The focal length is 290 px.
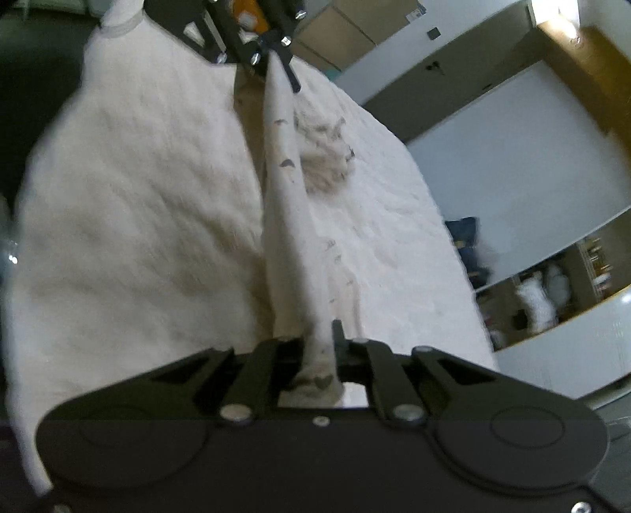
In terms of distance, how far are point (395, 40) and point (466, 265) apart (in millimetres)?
1694

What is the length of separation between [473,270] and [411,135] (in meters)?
1.492

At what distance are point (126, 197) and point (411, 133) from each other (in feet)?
9.111

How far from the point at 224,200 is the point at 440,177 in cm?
242.7

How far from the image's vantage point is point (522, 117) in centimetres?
196.7

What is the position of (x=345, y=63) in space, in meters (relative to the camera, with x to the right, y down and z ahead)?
(0.115, -1.025, 1.259)

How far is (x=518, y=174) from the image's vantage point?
1983mm

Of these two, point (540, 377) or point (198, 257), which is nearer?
point (198, 257)

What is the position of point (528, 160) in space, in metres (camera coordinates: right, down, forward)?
(1.744, -0.865, 1.931)

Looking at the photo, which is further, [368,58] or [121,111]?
[368,58]

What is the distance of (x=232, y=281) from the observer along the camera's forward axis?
388 mm

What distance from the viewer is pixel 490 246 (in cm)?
205.3

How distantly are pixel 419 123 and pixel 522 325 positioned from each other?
198.8 cm

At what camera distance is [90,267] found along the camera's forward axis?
247 mm

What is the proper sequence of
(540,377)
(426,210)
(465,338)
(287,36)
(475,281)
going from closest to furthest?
(287,36) → (465,338) → (426,210) → (540,377) → (475,281)

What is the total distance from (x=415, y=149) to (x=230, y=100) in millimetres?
2520

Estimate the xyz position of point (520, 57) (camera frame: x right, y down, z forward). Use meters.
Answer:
(1.845, -1.906, 1.748)

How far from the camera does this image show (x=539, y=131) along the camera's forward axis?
73.43 inches

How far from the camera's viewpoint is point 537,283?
1.670 metres

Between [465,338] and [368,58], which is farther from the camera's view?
[368,58]

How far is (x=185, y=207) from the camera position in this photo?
1.233 feet

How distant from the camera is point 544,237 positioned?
5.889 feet

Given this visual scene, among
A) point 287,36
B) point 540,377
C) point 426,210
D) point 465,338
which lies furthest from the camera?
point 540,377
